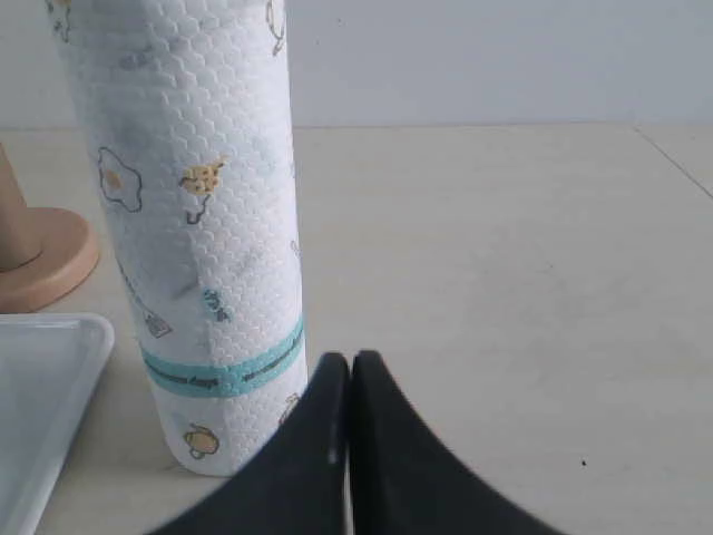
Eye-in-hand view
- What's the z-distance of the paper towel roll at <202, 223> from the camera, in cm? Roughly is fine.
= 21
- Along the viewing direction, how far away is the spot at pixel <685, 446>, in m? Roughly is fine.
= 0.30
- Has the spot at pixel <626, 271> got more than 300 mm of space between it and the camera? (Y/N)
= Y.
